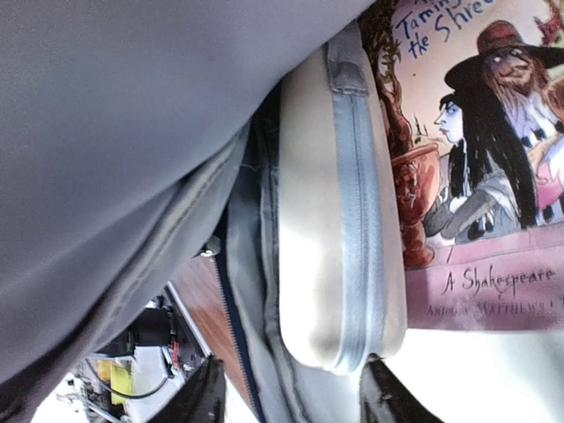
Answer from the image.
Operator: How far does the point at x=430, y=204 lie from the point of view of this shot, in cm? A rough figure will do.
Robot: Its depth is about 12 centimetres.
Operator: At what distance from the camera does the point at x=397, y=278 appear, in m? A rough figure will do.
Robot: It's roughly 0.11 metres from the lens.
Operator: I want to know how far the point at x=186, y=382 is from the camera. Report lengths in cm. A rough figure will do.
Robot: The camera is 7 centimetres from the point at x=186, y=382.
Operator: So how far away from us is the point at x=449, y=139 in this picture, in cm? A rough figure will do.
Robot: 12 centimetres or so.
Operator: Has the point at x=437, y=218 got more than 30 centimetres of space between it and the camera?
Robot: no
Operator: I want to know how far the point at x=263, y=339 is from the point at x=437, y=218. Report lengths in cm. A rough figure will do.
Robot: Just about 12 centimetres.
